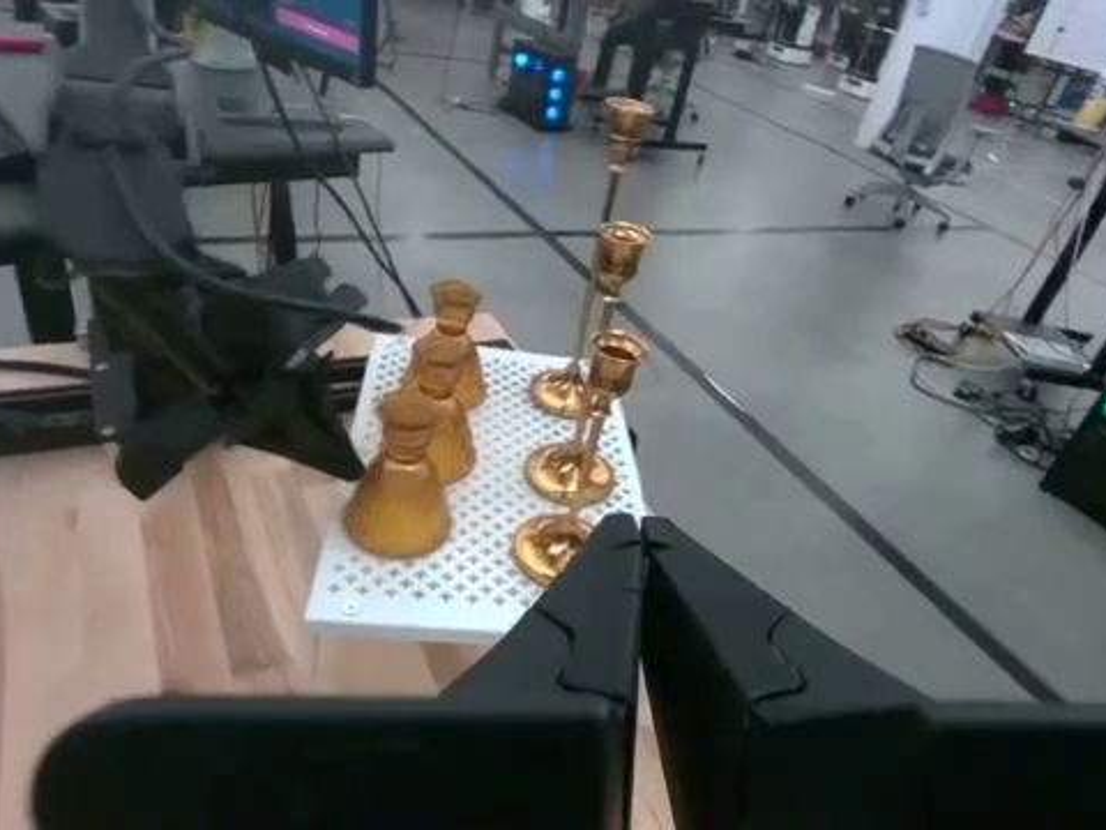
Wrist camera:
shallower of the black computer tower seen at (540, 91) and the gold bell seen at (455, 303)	The gold bell.
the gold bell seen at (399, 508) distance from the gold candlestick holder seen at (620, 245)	20.9 centimeters.
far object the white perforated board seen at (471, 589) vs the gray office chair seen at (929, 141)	The gray office chair.
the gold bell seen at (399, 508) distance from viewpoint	45.9 centimeters.
